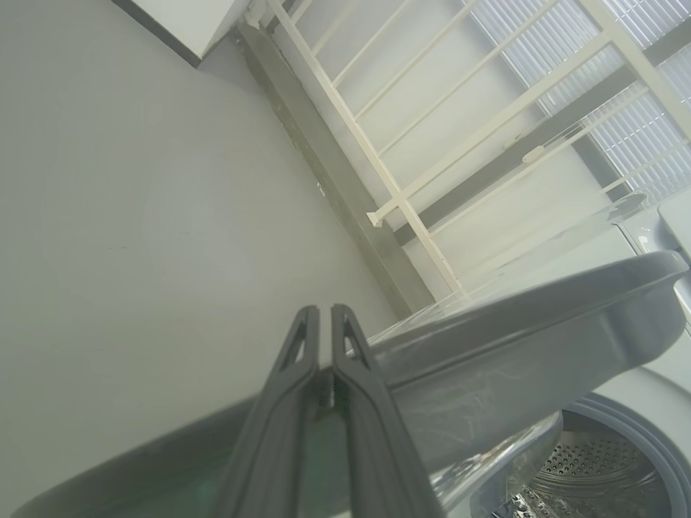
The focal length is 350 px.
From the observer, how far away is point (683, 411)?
1.329ft

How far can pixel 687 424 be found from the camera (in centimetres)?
40.5

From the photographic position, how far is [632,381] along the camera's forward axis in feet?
1.40

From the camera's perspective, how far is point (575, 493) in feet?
2.58

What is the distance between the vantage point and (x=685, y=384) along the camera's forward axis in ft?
1.27

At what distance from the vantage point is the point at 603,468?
0.77 m

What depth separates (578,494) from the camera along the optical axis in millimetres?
783

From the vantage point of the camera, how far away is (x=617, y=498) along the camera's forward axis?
2.342ft
